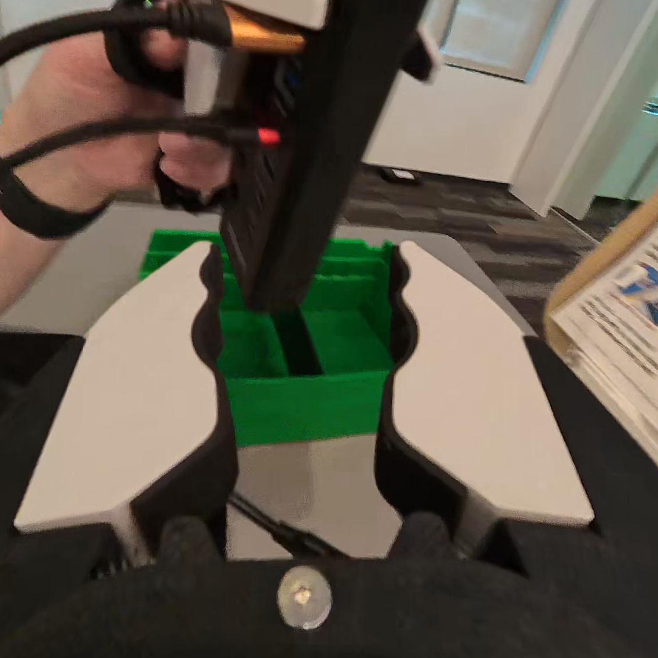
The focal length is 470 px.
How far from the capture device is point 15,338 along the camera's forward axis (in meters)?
0.432

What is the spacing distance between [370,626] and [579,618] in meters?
0.022

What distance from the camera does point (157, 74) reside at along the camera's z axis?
140 mm

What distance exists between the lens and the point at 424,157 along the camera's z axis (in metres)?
3.174

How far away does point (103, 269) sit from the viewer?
56.1 centimetres

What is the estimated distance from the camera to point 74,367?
0.086 m

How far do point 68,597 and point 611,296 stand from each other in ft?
1.471

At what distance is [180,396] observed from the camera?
0.081 metres

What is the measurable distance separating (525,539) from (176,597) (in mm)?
43

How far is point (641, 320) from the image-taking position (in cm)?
38.5

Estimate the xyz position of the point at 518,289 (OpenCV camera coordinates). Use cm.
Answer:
(93.5, -21.9, 234.4)

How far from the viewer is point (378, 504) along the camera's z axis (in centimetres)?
42.3

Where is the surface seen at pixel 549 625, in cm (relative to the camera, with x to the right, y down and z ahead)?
(2.2, 3.0, 5.3)

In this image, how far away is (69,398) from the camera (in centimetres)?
8.0

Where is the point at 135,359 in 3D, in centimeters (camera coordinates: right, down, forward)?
(-3.6, 0.5, 8.7)

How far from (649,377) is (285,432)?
291mm

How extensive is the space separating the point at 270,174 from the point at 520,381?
89mm
